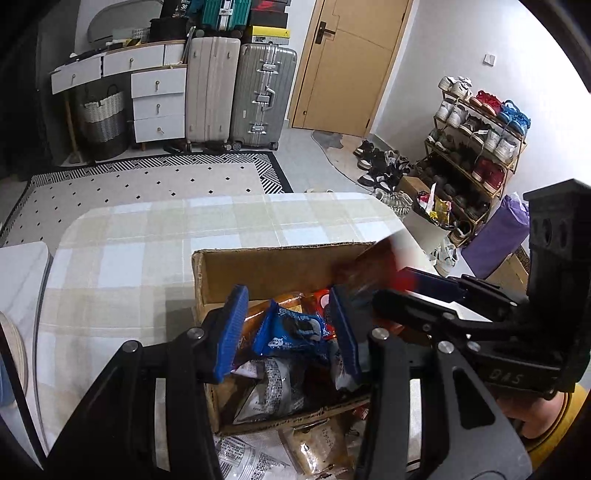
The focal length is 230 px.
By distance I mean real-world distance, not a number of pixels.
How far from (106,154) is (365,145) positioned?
2133 millimetres

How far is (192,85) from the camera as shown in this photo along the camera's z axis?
1.05 meters

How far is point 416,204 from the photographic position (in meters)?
0.94

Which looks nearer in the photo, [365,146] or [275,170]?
[275,170]

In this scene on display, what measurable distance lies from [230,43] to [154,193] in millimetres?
954

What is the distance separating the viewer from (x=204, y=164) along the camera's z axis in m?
1.31

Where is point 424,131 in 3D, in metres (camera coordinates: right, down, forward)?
(1.262, -0.923, 1.676)

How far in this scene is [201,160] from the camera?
1335mm

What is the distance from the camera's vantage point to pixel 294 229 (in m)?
0.39

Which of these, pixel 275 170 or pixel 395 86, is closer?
pixel 275 170

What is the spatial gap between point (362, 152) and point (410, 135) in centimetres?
60.0

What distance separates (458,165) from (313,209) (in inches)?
55.16

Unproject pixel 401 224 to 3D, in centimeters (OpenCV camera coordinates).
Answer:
(25.9, -1.6, 47.2)

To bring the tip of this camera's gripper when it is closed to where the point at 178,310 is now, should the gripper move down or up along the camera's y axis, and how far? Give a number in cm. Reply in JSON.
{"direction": "down", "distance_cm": 6.3}

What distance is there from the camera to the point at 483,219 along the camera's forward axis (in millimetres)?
1128

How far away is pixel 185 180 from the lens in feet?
3.81

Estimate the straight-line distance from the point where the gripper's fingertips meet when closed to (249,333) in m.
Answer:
0.12

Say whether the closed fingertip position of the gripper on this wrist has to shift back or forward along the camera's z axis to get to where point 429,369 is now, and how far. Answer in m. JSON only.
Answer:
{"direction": "back", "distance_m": 0.074}

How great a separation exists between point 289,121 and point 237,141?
0.79m

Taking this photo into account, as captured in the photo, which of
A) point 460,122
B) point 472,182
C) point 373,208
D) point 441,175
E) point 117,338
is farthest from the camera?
point 441,175

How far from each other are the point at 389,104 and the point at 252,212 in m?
2.42

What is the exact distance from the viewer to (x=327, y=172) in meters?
1.55

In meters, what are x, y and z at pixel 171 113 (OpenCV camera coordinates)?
(-0.721, -0.731, 1.141)

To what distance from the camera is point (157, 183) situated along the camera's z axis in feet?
3.59

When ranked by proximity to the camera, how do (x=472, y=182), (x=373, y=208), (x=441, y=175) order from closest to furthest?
1. (x=373, y=208)
2. (x=472, y=182)
3. (x=441, y=175)

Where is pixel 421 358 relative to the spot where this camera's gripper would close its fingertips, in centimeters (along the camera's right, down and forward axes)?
(4.7, 1.0, -7.0)

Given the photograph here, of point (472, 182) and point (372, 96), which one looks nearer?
point (472, 182)
